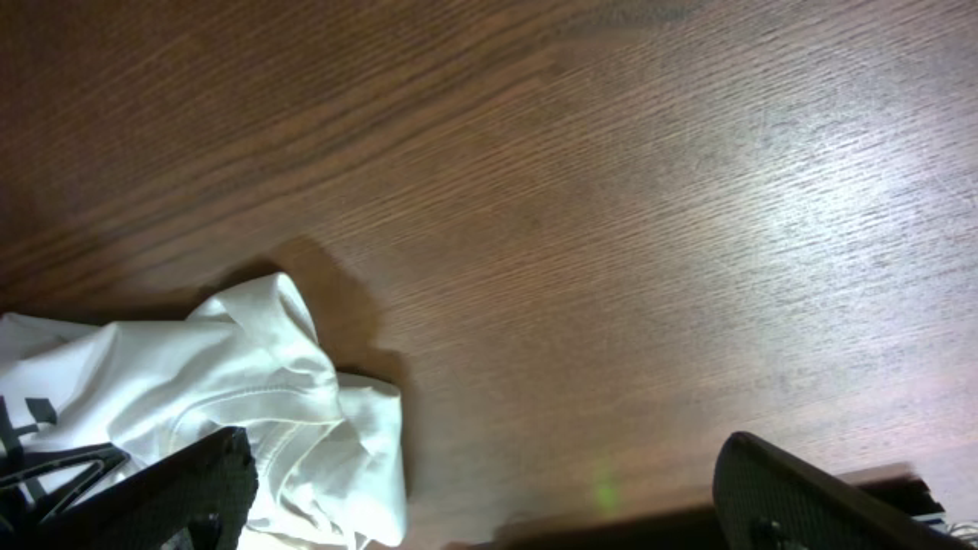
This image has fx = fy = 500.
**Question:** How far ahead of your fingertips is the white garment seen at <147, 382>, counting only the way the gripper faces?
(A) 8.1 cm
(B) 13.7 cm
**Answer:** B

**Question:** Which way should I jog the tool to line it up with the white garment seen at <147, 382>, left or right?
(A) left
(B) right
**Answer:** A

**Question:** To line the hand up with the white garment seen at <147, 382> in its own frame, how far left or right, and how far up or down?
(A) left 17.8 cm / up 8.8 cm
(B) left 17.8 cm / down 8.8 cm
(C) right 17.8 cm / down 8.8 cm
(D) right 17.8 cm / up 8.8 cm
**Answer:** B

